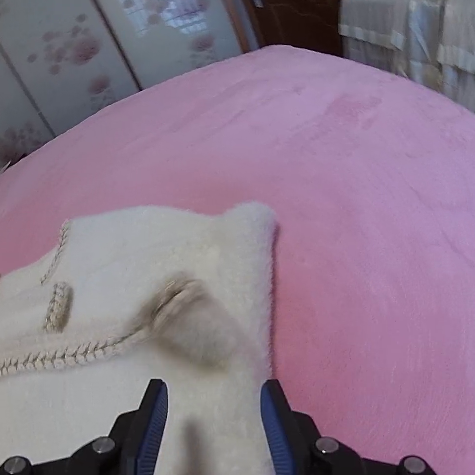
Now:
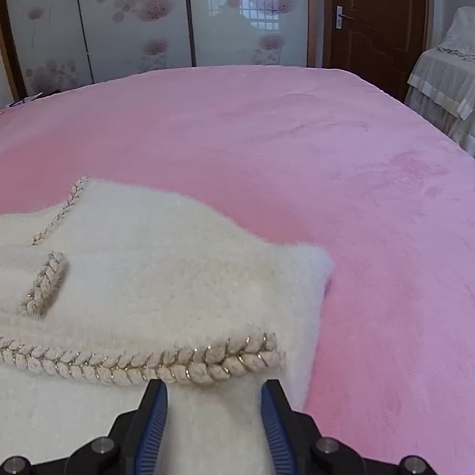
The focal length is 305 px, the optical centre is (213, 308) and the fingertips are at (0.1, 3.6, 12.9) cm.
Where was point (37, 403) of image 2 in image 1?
[66, 392]
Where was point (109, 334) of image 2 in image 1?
[109, 324]
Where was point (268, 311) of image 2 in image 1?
[222, 263]
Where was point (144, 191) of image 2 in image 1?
[116, 213]
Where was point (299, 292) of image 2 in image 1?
[243, 241]
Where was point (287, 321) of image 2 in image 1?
[236, 264]
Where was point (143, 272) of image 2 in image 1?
[127, 273]
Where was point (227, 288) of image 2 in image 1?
[192, 260]
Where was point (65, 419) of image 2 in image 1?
[88, 398]
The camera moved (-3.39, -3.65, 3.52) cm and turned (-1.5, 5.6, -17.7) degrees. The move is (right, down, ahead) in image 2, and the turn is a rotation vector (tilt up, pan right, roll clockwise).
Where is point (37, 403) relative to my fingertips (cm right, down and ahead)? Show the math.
Match in image 1: (66, 392)
Lens distortion: too large to triangulate
Depth by eye: about 14.1 cm
Right of the camera: about -9.6 cm
Down from the camera: about 5.2 cm
From the fingertips = (right, down, depth) - fingertips = (-9.6, 5.2, 14.1) - (0.1, 3.6, 12.9) = (-9.7, 1.6, 1.2) cm
If I closed now, would that point be between the fingertips? no
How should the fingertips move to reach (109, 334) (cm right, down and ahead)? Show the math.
Match in image 1: (109, 324)
Lens distortion: small
Corrected for the turn = (109, 324) rotated by (1.5, -5.6, 17.7) degrees = (76, 278)
Shift in y = 278 - 334 = -56 px
Pixels from centre = 278 - 308 = -30 px
Depth = (focal length * move down - pixels from centre * move ahead) / shift = (305 * (-3.65) - (-30) * 3.52) / (-56) = (-1113.25 - (-105.6)) / (-56) = -1007.65 / (-56) = 18.0 cm
Right of the camera: about -6.4 cm
Down from the camera: about 1.6 cm
From the fingertips = (right, down, depth) - fingertips = (-6.4, 1.6, 18.0) - (0.1, 3.6, 12.9) = (-6.5, -2.0, 5.1) cm
If I closed now, would that point be between the fingertips? no
